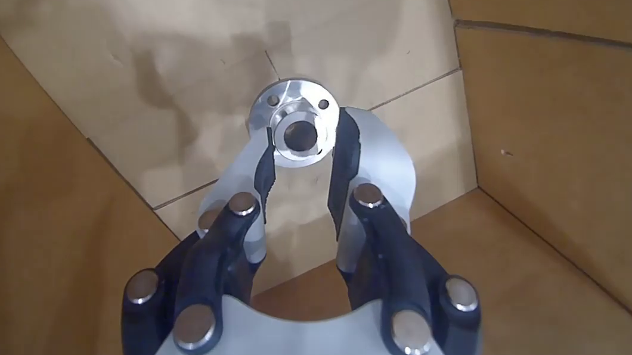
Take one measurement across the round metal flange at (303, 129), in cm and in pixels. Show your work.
True size ≈ 3.8 cm
Endpoints: (268, 86), (325, 155)
Apparent size = sqrt((325 - 268)^2 + (155 - 86)^2) = 89 px
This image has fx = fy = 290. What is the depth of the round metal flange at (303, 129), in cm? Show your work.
Distance = focal length * true size / apparent size = 290 * 3.8 / 89 = 12.4 cm
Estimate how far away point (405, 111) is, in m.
0.188
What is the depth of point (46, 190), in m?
0.117
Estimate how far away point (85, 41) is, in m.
0.135
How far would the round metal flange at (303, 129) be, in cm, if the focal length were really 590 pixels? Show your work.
Distance = focal length * true size / apparent size = 590 * 3.8 / 89 = 25.2 cm
